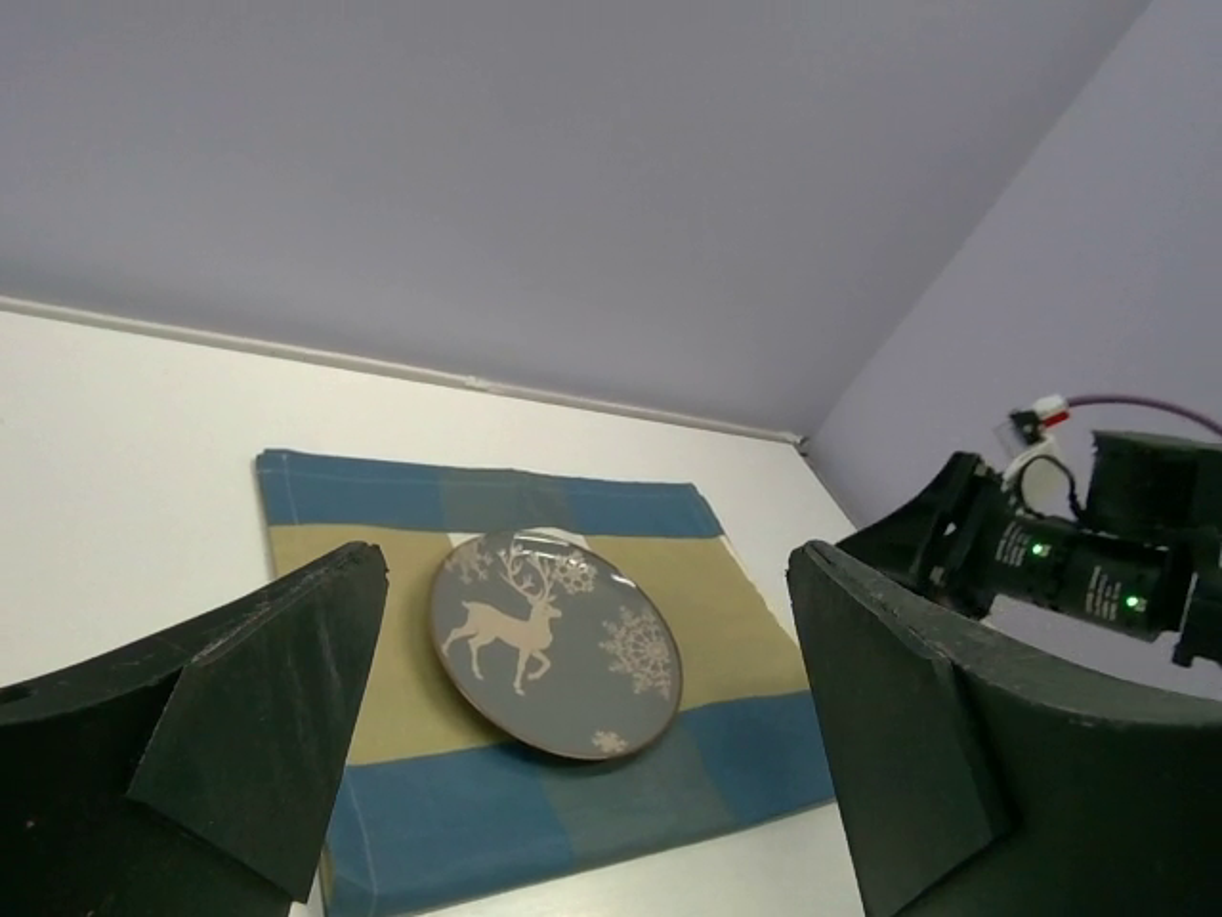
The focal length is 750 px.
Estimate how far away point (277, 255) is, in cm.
67.7
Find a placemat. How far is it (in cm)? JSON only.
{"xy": [451, 812], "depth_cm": 44.6}
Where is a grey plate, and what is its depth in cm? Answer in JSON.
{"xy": [548, 639], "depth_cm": 58.3}
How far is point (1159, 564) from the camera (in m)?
0.42
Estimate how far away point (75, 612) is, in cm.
43.4
